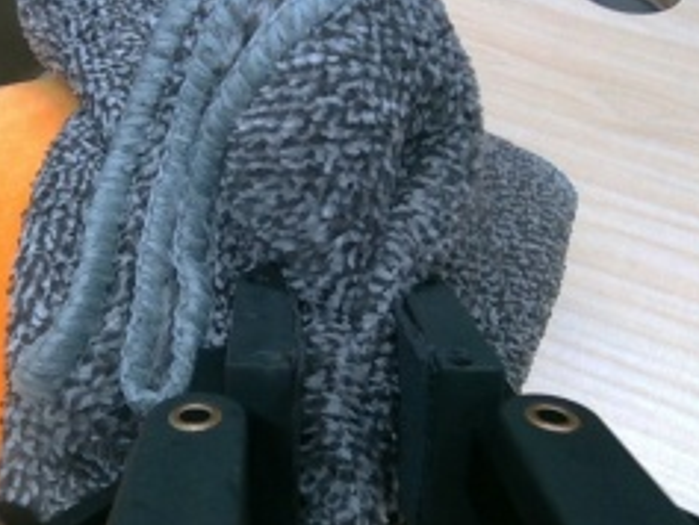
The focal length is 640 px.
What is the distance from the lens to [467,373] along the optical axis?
0.076 m

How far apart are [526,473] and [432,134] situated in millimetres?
55

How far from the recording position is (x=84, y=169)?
97 millimetres

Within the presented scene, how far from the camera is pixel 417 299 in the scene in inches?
3.64

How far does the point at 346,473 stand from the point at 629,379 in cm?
14.6

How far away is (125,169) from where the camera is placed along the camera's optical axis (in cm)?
9.2

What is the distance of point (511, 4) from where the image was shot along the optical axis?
0.315m

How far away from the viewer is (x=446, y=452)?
78mm

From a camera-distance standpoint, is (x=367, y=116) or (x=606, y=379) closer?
(x=367, y=116)

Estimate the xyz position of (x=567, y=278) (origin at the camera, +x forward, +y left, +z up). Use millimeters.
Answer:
(224, -72, -6)

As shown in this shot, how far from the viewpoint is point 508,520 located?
69 mm

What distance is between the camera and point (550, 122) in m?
0.268

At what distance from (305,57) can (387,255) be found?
3.0 cm

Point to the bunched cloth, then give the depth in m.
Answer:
(320, 143), 0.087 m

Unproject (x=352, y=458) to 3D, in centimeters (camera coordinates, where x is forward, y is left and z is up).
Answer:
(8.5, 0.0, -2.6)

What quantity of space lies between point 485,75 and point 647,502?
24.8cm

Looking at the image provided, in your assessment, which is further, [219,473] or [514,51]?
[514,51]

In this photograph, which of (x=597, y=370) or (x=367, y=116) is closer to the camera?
(x=367, y=116)
